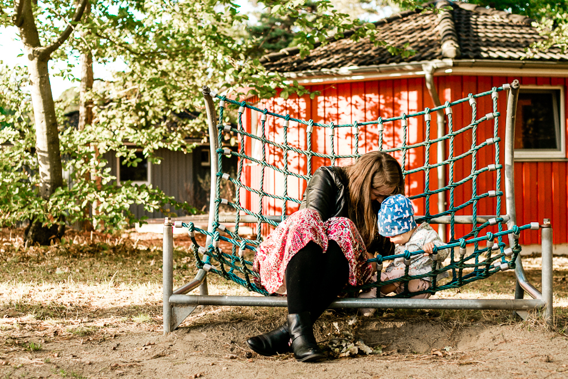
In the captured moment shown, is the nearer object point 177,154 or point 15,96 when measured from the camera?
point 15,96

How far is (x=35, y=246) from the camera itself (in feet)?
19.7

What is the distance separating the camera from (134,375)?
81.7 inches

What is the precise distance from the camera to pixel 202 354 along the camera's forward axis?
2.35 m

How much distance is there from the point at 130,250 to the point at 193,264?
1.14m

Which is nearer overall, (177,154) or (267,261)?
(267,261)

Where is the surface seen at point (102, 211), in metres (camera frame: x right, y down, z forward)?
(-2.15, 0.26, 5.77)

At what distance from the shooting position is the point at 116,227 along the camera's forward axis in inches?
219

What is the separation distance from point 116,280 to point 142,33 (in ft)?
12.2

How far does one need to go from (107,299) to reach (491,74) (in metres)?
6.32

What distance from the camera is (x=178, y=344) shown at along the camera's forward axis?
2.46m

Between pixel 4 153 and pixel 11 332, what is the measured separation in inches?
148

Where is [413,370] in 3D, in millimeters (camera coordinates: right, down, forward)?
(548, 764, 2053)

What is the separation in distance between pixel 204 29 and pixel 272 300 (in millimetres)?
4369

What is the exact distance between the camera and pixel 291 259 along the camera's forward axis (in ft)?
7.31

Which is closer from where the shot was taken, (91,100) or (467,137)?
(467,137)

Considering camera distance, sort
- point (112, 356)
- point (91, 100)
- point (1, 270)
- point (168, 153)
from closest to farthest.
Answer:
1. point (112, 356)
2. point (1, 270)
3. point (91, 100)
4. point (168, 153)

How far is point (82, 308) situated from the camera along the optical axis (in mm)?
3459

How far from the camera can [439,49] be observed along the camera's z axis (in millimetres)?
7355

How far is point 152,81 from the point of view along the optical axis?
675 cm

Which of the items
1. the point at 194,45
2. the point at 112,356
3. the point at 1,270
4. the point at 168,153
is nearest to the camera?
the point at 112,356

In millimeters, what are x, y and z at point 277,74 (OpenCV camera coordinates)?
(-79, -1388, 5855)

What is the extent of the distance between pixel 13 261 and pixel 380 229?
15.1 feet
